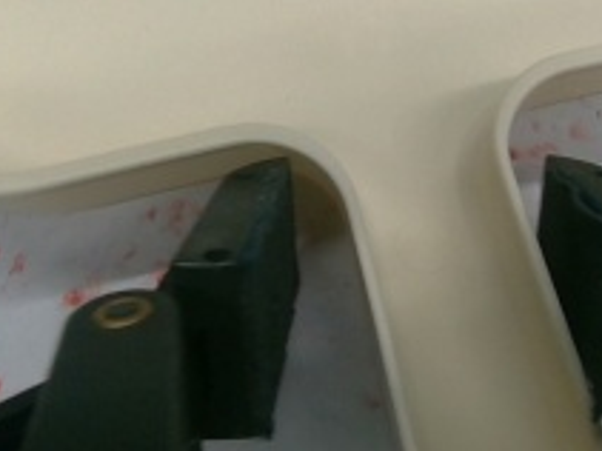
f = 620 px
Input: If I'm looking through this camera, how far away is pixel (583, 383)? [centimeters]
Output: about 8.3 centimetres
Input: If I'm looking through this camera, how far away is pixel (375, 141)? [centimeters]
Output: about 10.7 centimetres
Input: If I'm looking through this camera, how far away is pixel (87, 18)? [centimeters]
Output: about 12.7 centimetres
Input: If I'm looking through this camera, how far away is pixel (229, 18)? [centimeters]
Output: about 12.4 centimetres
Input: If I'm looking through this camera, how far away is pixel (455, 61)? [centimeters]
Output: about 11.6 centimetres
